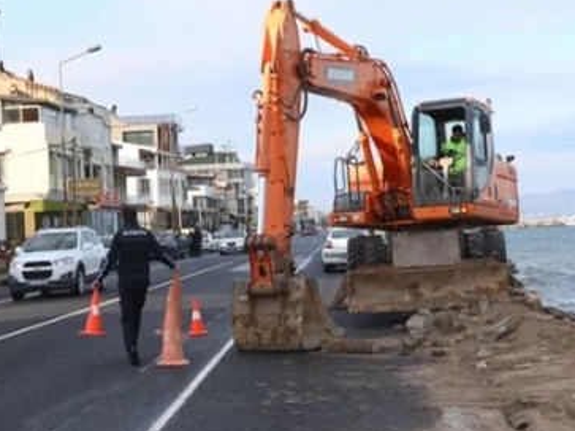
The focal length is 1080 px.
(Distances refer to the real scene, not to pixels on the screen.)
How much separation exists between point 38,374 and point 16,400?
185cm

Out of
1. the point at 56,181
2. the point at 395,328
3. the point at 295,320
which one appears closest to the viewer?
the point at 295,320

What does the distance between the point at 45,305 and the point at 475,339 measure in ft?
43.6

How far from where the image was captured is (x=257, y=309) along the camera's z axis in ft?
48.5

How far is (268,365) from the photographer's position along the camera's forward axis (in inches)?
534

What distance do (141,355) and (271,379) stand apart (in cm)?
308

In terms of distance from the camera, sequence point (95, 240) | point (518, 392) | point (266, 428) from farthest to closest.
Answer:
1. point (95, 240)
2. point (518, 392)
3. point (266, 428)

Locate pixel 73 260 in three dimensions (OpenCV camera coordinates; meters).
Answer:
(-5.50, 1.17, 28.23)

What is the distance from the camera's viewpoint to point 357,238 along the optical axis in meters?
21.9

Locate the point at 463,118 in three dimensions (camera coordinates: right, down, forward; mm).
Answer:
(3345, -1856, 20446)

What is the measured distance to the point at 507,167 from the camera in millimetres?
23675

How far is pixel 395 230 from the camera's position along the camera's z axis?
21.2 meters

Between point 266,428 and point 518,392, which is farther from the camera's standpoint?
point 518,392

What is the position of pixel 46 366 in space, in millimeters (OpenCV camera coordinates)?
(-3081, 1943, 14014)

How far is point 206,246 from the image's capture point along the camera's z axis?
79443 millimetres

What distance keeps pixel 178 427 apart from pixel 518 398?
3531mm

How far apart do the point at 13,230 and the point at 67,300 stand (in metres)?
45.4

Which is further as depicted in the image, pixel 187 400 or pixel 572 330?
pixel 572 330

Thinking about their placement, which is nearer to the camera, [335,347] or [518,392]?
[518,392]

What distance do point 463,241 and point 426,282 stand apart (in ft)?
5.90

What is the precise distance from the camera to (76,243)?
29.1 metres

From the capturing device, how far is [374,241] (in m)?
21.8

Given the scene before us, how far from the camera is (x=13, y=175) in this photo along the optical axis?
233 ft
